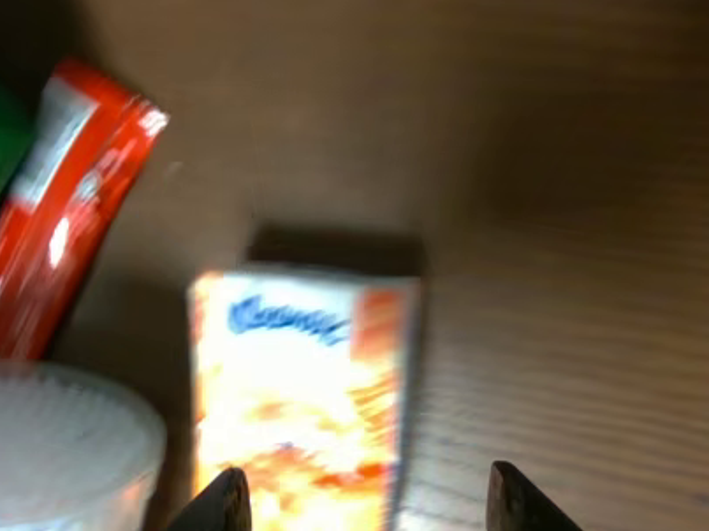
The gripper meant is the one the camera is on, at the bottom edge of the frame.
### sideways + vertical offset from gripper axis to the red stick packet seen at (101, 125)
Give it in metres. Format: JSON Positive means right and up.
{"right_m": -0.072, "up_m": 0.051}

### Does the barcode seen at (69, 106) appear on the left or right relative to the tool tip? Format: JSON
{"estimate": "left"}

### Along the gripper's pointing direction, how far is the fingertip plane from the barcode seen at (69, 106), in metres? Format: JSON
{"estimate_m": 0.093}

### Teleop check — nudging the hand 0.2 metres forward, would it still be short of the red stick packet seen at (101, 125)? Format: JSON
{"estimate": false}

